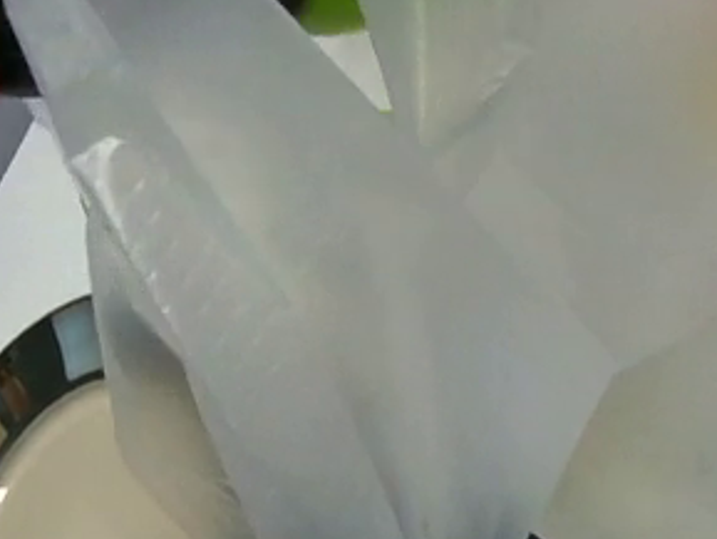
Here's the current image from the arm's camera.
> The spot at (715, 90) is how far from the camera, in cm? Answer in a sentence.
Measured from the camera, the spot at (715, 90) is 26.7cm away.
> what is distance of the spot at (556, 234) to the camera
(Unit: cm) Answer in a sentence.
In this image, the depth of the spot at (556, 234) is roughly 26.8cm.
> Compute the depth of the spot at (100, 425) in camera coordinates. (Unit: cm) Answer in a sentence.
In camera coordinates, the spot at (100, 425) has a depth of 38.4cm.
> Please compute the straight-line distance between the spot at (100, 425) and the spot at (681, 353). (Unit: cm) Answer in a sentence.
The spot at (100, 425) and the spot at (681, 353) are 22.9cm apart.
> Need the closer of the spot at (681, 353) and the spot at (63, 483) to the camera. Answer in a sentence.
The nearer to the camera, of the spot at (681, 353) and the spot at (63, 483), is the spot at (681, 353).
